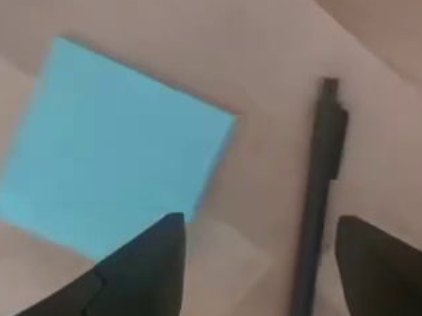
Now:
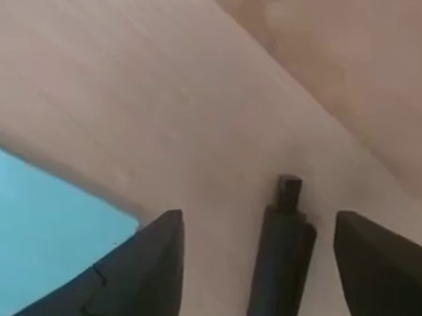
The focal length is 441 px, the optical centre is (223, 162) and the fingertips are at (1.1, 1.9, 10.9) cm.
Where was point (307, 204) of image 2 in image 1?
[342, 95]
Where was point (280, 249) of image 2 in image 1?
[327, 125]
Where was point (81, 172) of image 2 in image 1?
[194, 87]
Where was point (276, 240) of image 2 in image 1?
[324, 120]
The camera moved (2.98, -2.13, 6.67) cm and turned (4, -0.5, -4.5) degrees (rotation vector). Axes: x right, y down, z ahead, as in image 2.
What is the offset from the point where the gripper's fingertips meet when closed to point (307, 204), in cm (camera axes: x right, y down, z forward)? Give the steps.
Same point in image 1: (342, 95)
Lens distortion: small
With the camera's turn undone = (342, 95) rotated by (-4, 0.5, 4.5) degrees = (349, 136)
Disparity in y = 136 - 204 = -68 px
Pixels from centre = 136 - 162 = -26 px
Depth = (focal length × move down - pixels from centre × move ahead) / disparity = (441 × (-2.13) - (-26) × 6.67) / (-68) = (-939.33 - (-173.42)) / (-68) = -765.91 / (-68) = 11.3 cm
Right of the camera = (x - centre x) × depth / focal length = (307 - 223) × 11.3 / 441 = 2.2 cm
Down from the camera = (y - centre y) × depth / focal length = (204 - 162) × 11.3 / 441 = 1.1 cm
From the fingertips = (right, down, depth) - fingertips = (2.2, 1.1, 11.3) - (1.1, 1.9, 10.9) = (1.1, -0.8, 0.4) cm
Would the fingertips close on that exact spot? maybe
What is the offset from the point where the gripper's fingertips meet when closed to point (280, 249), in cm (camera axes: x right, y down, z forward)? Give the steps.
Same point in image 1: (327, 125)
Lens distortion: small
With the camera's turn undone = (327, 125) rotated by (-4, 0.5, 4.5) degrees = (332, 164)
Disparity in y = 164 - 249 = -85 px
Pixels from centre = 164 - 162 = 2 px
Depth = (focal length × move down - pixels from centre × move ahead) / disparity = (441 × (-2.13) - 2 × 6.67) / (-85) = (-939.33 - 13.34) / (-85) = -952.67 / (-85) = 11.2 cm
Right of the camera = (x - centre x) × depth / focal length = (280 - 223) × 11.2 / 441 = 1.4 cm
Down from the camera = (y - centre y) × depth / focal length = (249 - 162) × 11.2 / 441 = 2.2 cm
From the fingertips = (right, down, depth) - fingertips = (1.4, 2.2, 11.2) - (1.1, 1.9, 10.9) = (0.3, 0.3, 0.3) cm
Would the fingertips close on that exact spot? yes
